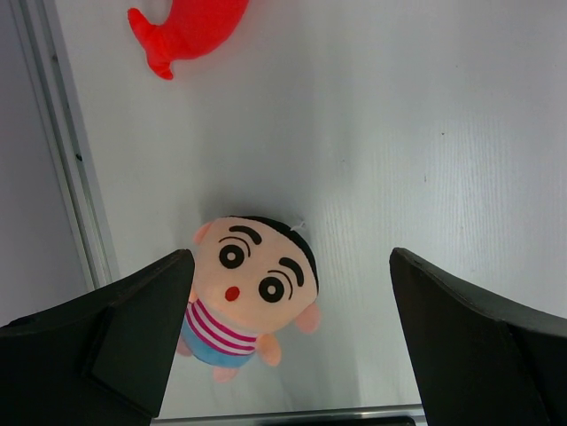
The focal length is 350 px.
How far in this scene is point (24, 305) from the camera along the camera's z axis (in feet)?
1.172

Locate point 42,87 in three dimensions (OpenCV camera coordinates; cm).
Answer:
(-27.4, -14.0, 38.1)

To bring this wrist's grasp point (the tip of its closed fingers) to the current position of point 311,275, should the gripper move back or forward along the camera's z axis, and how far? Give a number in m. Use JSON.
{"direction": "forward", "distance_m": 0.163}

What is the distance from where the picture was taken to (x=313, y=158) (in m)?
0.358

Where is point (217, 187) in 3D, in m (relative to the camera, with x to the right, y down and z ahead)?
(-0.075, -0.028, 0.371)

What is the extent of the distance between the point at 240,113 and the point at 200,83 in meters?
0.049

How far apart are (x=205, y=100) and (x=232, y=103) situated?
0.093ft

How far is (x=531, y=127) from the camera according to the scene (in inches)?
13.31

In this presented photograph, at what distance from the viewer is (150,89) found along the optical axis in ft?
1.155

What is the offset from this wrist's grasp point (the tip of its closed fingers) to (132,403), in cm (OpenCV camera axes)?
(-4.4, 3.3, -5.5)

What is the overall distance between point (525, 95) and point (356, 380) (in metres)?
0.357

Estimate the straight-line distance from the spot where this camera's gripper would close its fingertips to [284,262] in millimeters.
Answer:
155

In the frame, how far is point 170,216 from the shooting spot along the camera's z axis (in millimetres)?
382

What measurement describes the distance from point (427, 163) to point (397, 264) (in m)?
0.245

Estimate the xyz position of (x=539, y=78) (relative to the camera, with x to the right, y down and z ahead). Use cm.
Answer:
(24.1, -12.9, 32.8)

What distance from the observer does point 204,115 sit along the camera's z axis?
355mm

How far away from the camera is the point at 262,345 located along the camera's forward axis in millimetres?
343

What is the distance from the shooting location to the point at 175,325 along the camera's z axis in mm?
129

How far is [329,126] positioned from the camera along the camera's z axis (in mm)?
350

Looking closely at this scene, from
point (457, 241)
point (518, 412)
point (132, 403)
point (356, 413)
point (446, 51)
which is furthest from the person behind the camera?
point (356, 413)

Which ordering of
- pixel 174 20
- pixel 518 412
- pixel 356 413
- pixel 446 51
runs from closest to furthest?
pixel 518 412
pixel 174 20
pixel 446 51
pixel 356 413

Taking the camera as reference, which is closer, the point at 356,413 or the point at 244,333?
the point at 244,333

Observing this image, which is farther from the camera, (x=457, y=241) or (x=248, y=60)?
(x=457, y=241)

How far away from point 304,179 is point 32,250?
30.5cm

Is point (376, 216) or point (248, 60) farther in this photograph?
point (376, 216)

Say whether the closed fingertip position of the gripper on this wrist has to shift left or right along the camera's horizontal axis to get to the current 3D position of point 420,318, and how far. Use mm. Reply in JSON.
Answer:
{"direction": "right", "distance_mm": 43}

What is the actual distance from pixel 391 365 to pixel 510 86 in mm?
325
